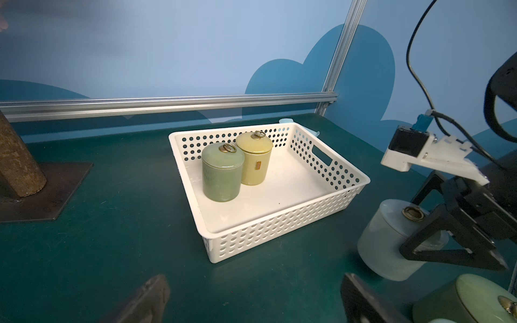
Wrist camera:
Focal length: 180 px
Tell me the sideways distance I'd have to cover to line up with the pale-blue tea canister @ <386, 240>. Answer in inches. Round it. Number only. Use signs: + is left.
-7
Is the basket @ <265, 234> beyond where the jaws end up after a 12 inches advance along their pointing direction? Write 1 for yes and 0 for no.
0
Is the target, the basket @ <265, 234>, left or right of where the fingers are?
right
How far ahead of your fingertips is the pale-blue tea canister @ <386, 240>, counting only the way the gripper faces (inches)? Round it. Number only.
5
